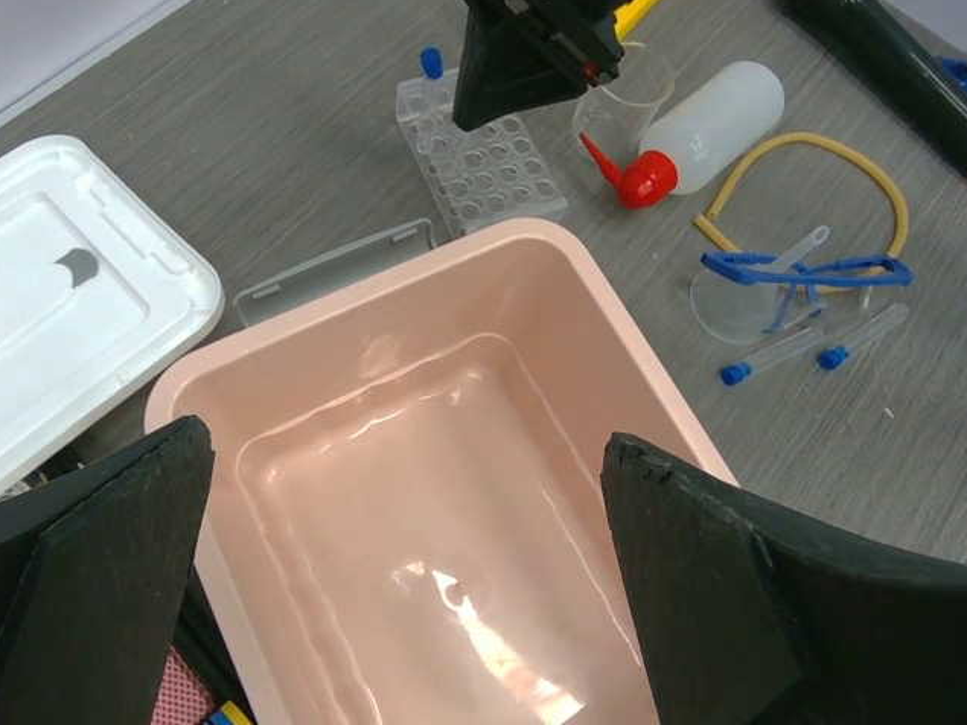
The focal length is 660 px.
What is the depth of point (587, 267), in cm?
30.9
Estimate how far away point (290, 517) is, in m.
0.397
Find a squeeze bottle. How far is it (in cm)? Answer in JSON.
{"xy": [699, 137], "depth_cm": 46.1}
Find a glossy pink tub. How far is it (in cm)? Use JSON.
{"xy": [411, 408], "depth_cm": 42.5}
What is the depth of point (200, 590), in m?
0.359
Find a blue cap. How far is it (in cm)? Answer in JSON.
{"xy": [734, 373], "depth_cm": 44.7}
